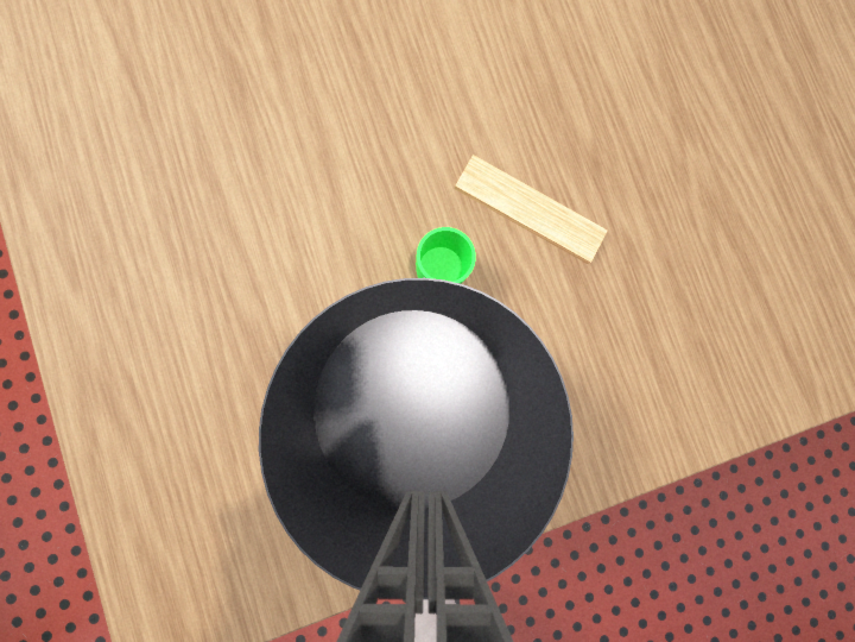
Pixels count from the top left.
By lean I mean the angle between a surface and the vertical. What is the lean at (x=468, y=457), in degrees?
Approx. 90°
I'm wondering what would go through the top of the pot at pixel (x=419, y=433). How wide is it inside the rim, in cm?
Approx. 16.3 centimetres
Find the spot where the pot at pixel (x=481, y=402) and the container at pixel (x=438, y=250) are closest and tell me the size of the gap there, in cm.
Approx. 1.3 centimetres
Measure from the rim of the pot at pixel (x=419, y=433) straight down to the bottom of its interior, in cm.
Approx. 11.8 centimetres
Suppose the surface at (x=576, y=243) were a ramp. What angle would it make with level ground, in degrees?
Approx. 0°
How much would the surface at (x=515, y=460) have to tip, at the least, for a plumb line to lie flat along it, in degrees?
Approx. 1°
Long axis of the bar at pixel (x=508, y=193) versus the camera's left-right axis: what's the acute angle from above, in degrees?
Approx. 29°
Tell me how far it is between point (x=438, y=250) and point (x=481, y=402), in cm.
Approx. 13.1 centimetres
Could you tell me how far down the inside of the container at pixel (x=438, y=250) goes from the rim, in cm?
Approx. 4.1 centimetres
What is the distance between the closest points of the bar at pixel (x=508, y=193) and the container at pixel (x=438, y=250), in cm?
Approx. 4.7 centimetres
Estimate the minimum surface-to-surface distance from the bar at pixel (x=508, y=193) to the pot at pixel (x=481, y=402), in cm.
Approx. 9.9 centimetres
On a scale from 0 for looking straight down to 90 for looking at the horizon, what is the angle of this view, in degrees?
Approx. 7°
